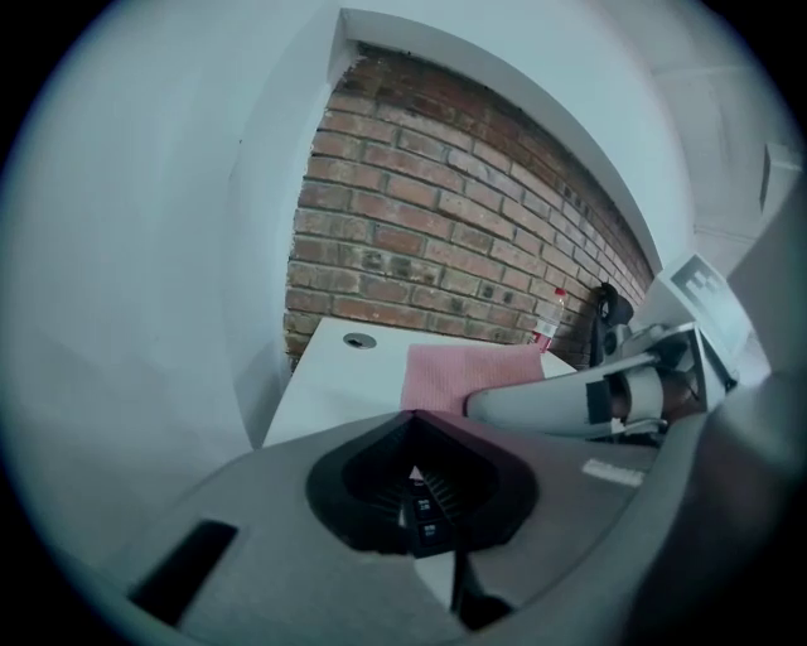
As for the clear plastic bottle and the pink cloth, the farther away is the clear plastic bottle.
